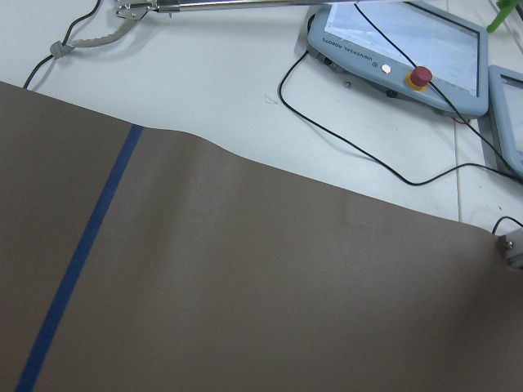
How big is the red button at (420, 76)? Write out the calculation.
Real span ≈ 2.8 cm
Edges: (413, 84), (427, 69)
Span in the image = √((427 − 413)² + (84 − 69)²) = 21 px
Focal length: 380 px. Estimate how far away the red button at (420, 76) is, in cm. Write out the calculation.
Distance from the camera = focal length × real span / span in the image = 380 × 2.8 / 21 = 50.7 cm
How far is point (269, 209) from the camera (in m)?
0.333
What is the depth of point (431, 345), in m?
0.315
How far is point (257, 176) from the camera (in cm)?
34.4
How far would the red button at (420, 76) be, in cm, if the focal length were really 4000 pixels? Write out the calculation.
Distance from the camera = focal length × real span / span in the image = 4000 × 2.8 / 21 = 533.3 cm
